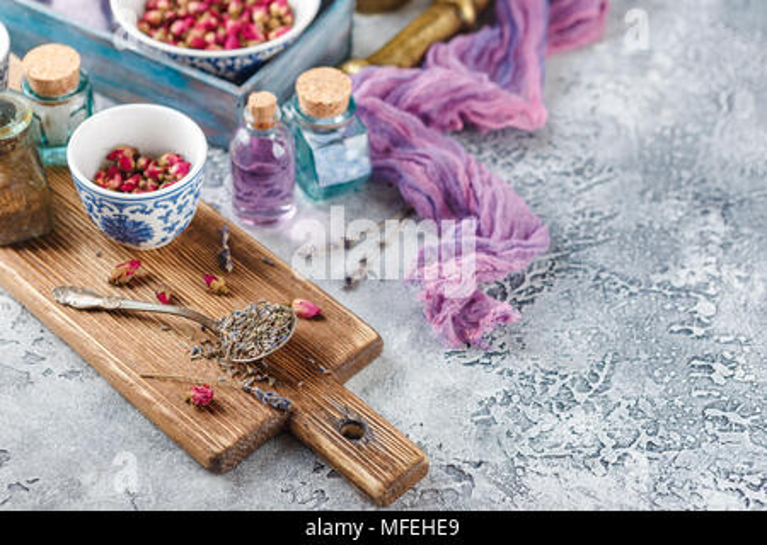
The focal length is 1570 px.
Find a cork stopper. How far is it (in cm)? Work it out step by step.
Pixel: (51, 70)
Endpoints: (23, 65), (79, 72)
Size in pixels = √((79 - 23)² + (72 - 65)²) = 56 px
True size ≈ 3.3 cm
Depth = focal length × true size / size in pixels = 1570 × 3.3 / 56 = 92.5 cm
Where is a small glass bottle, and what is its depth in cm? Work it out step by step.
Pixel: (263, 164)
Endpoints: (261, 92), (263, 222)
Size in pixels = √((263 - 261)² + (222 - 92)²) = 130 px
True size ≈ 7.9 cm
Depth = focal length × true size / size in pixels = 1570 × 7.9 / 130 = 95.4 cm
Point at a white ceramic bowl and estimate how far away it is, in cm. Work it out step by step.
Pixel: (152, 142)
Endpoints: (126, 106), (152, 247)
Size in pixels = √((152 - 126)² + (247 - 106)²) = 143 px
True size ≈ 8.3 cm
Depth = focal length × true size / size in pixels = 1570 × 8.3 / 143 = 91.1 cm
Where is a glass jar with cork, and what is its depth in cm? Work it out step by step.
Pixel: (328, 135)
Endpoints: (317, 68), (336, 195)
Size in pixels = √((336 - 317)² + (195 - 68)²) = 128 px
True size ≈ 7.9 cm
Depth = focal length × true size / size in pixels = 1570 × 7.9 / 128 = 96.9 cm
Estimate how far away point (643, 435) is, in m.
0.881
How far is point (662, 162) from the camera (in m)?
1.035
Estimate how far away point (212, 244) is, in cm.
93.7
